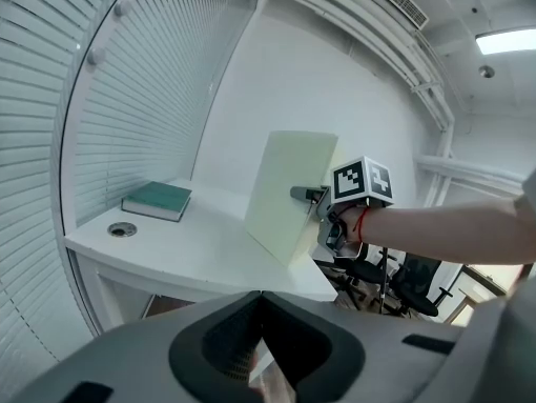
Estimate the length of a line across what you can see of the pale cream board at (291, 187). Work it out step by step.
Actual size ≈ 31.1 cm
Endpoints: (273, 254), (306, 133)
Apparent size = √((306 − 273)² + (254 − 133)²) = 125 px
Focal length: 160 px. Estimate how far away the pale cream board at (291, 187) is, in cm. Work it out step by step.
Distance from the camera = focal length × actual size ÷ apparent size = 160 × 31.1 ÷ 125 = 39.8 cm
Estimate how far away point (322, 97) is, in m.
1.329
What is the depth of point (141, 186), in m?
0.509
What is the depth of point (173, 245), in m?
0.315
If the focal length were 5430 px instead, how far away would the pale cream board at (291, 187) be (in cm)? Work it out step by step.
Distance from the camera = focal length × actual size ÷ apparent size = 5430 × 31.1 ÷ 125 = 1351.0 cm
